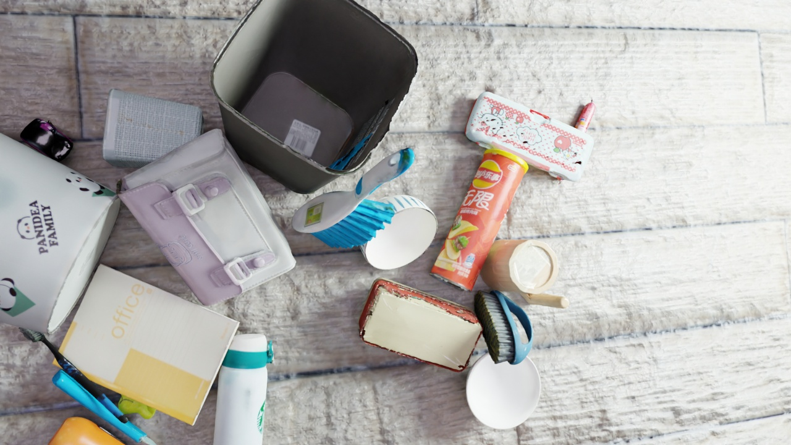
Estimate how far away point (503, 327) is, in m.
0.805
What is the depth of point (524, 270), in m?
0.816
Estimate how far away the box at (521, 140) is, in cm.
88.8
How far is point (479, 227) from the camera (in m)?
0.825
